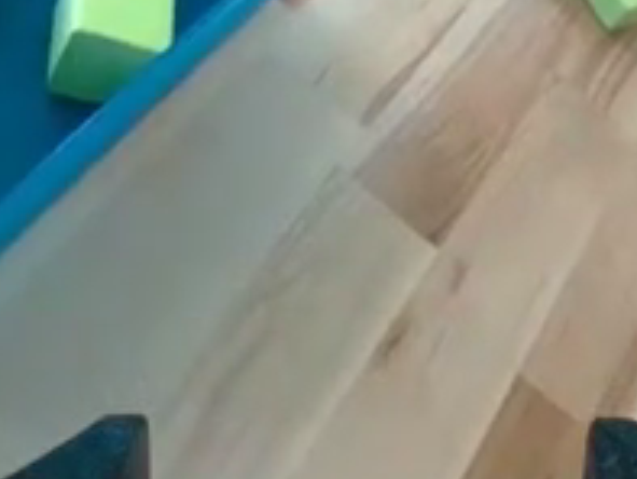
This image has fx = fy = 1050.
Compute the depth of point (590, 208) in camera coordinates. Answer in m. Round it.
That's 0.40 meters.

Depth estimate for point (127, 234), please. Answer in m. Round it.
It's 0.30 meters away.

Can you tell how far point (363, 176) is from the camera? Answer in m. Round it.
Its depth is about 0.36 meters.

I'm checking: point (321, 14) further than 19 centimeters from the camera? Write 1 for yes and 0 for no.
1

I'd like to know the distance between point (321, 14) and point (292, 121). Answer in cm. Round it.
approx 5 centimeters

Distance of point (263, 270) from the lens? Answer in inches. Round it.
I'd say 13 inches.

